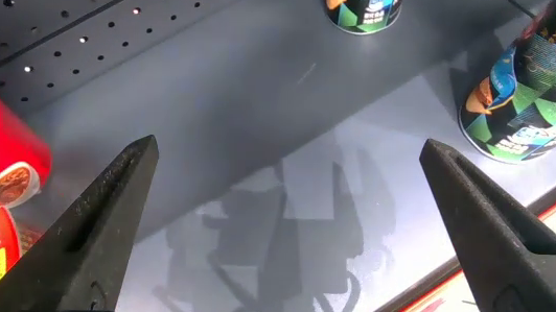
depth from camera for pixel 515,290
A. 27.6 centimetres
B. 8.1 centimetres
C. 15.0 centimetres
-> B.
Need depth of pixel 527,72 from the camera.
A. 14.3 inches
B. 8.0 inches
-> B.
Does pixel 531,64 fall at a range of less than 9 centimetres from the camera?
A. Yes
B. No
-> B.
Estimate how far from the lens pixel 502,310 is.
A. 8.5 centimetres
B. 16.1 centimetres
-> A.
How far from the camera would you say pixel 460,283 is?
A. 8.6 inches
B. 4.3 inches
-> A.
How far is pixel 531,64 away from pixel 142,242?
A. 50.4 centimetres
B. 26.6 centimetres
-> B.
